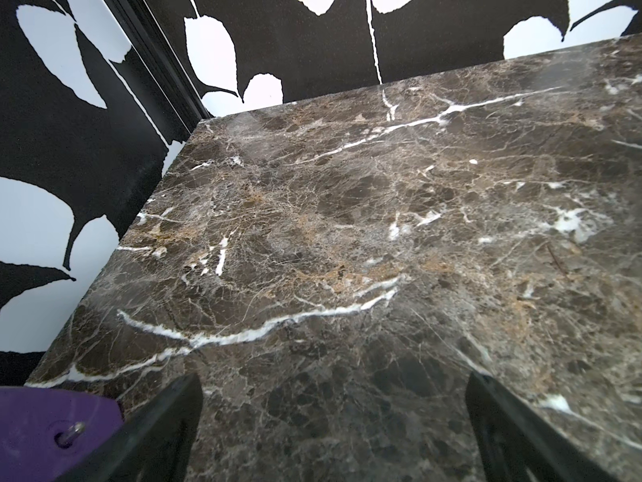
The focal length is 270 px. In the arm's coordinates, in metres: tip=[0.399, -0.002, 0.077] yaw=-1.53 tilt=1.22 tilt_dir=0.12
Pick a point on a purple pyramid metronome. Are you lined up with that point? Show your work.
Purple pyramid metronome: pixel (19, 429)
Going straight down, the gripper lands at: (361, 423)
Offset right in the image ≈ -0.152 m
Offset up in the image ≈ -0.006 m
Image right, in the arm's axes = (cos(yaw), sin(yaw)) = (cos(-1.53), sin(-1.53)) = (0.041, -0.999)
Image up, in the arm's axes = (-sin(yaw), cos(yaw)) = (0.999, 0.041)
Move = offset right · image right + offset up · image up = -0.152 · (0.041, -0.999) + (-0.006) · (0.999, 0.041) = (-0.012, 0.152) m
Goal = tip + move = (0.399, -0.002) + (-0.012, 0.152) = (0.387, 0.150) m
Distance to move = √((-0.012)² + 0.152²) = 0.152 m
Lined up (within 0.02 m)? 0.152 ≥ 0.02, so no
